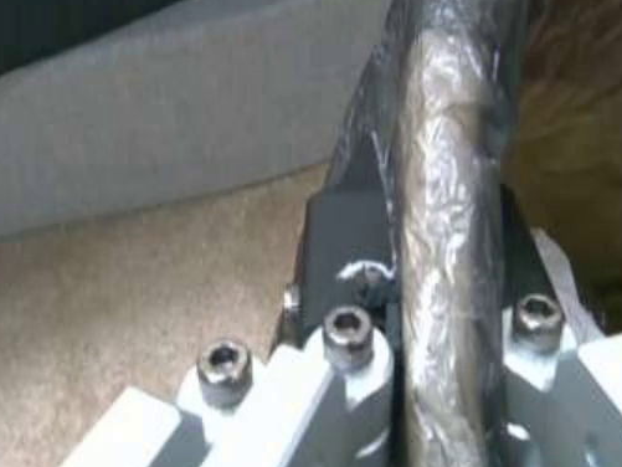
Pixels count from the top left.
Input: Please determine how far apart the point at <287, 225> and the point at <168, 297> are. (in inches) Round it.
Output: 5
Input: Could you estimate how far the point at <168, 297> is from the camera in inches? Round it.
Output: 21
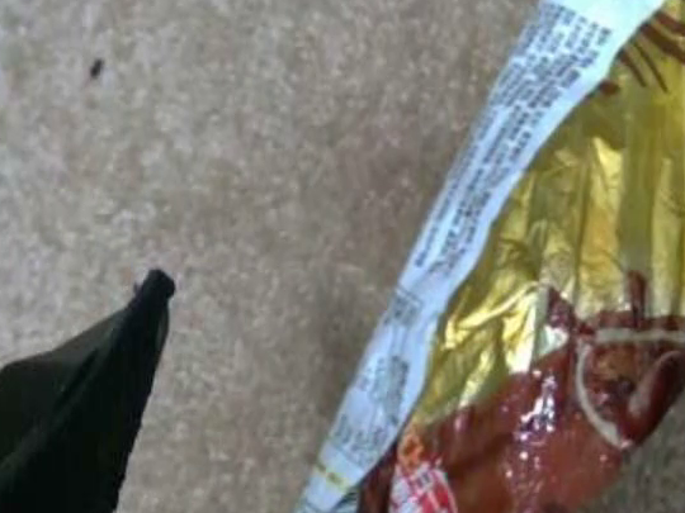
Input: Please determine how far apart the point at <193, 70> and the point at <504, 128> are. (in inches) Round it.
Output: 4
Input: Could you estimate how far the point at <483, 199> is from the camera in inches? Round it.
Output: 5
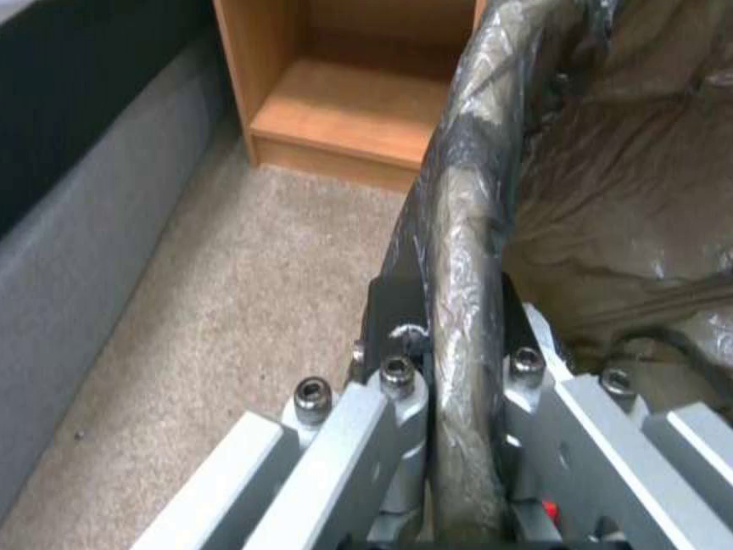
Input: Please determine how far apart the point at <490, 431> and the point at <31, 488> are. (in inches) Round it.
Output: 24
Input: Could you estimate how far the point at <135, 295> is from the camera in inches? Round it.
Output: 24
